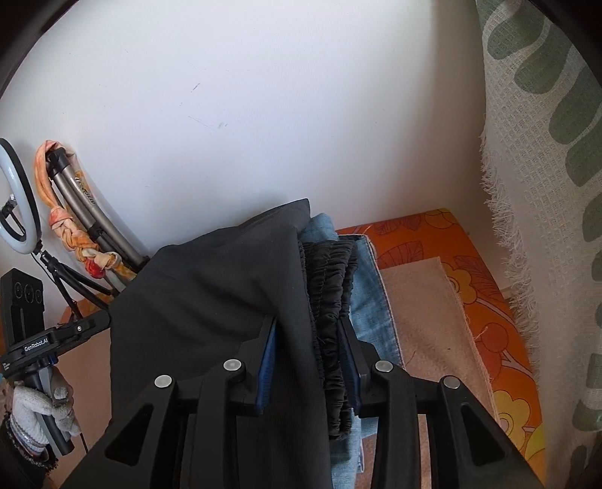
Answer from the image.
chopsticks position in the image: Not in view
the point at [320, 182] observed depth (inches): 10.5
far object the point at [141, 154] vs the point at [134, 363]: point at [141, 154]
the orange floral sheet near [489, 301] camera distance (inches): 7.0
